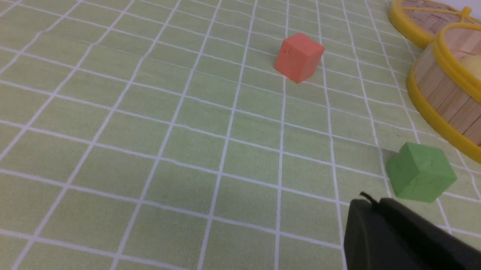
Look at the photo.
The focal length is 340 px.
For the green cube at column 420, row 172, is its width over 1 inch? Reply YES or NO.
YES

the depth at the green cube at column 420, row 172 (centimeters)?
26.6 centimeters.

